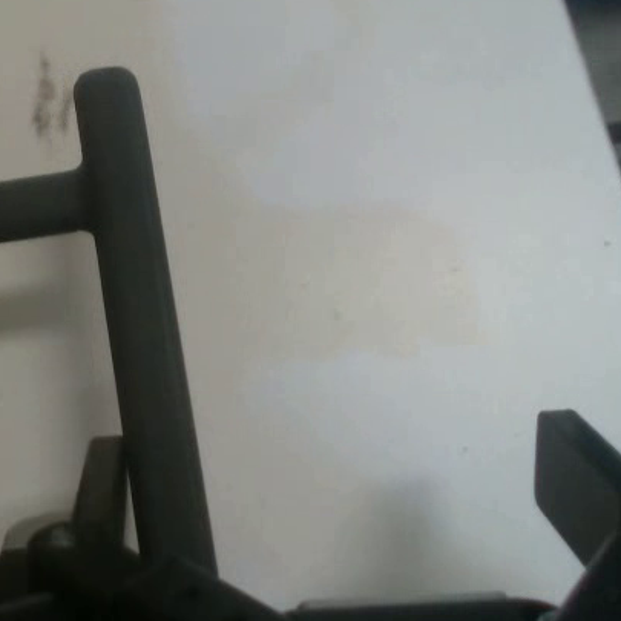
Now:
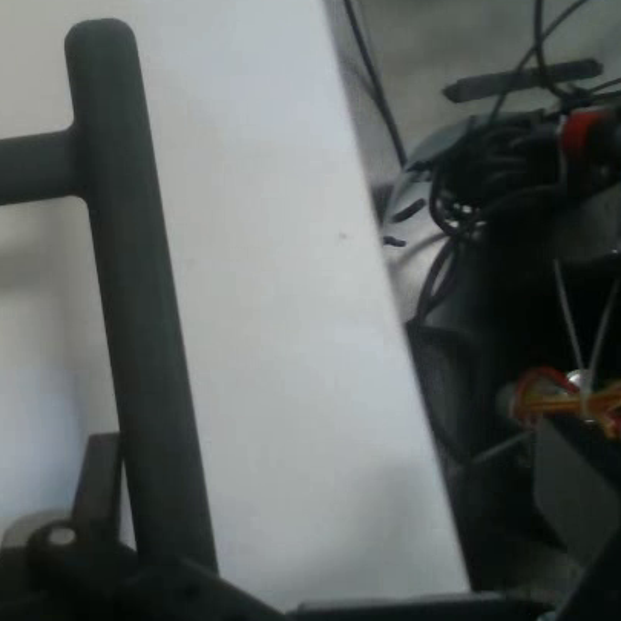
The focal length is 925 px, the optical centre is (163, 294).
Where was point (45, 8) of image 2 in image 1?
[302, 35]
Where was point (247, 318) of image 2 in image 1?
[515, 323]
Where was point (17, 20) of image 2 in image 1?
[277, 47]
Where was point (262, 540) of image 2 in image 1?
[545, 543]
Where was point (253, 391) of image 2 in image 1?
[526, 396]
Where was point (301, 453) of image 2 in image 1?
hidden
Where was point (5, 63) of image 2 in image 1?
[267, 87]
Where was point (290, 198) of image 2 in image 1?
[551, 207]
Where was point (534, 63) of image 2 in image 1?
out of view
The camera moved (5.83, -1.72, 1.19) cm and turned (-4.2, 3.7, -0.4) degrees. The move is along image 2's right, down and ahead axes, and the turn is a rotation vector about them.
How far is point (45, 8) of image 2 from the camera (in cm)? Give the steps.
Same point in image 1: (302, 35)
Lens distortion: small
With the camera's turn undone = (302, 35) rotated by (4.2, -3.7, 0.4) degrees = (246, -37)
Shift in x = 246 - 45 = 201 px
Pixels from centre = 246 - 163 = 83 px
Depth = (focal length * move right - pixels from centre * move ahead) / shift = (925 * 5.83 - 83 * 1.19) / 201 = (5392.75 - 98.77) / 201 = 5293.98 / 201 = 26.3 cm
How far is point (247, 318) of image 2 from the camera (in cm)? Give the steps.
Same point in image 1: (515, 323)
Lens distortion: small
With the camera's turn undone = (515, 323) rotated by (4.2, -3.7, 0.4) degrees = (448, 257)
Shift in x = 448 - 247 = 201 px
Pixels from centre = 448 - 163 = 285 px
Depth = (focal length * move right - pixels from centre * move ahead) / shift = (925 * 5.83 - 285 * 1.19) / 201 = (5392.75 - 339.15) / 201 = 5053.6 / 201 = 25.1 cm
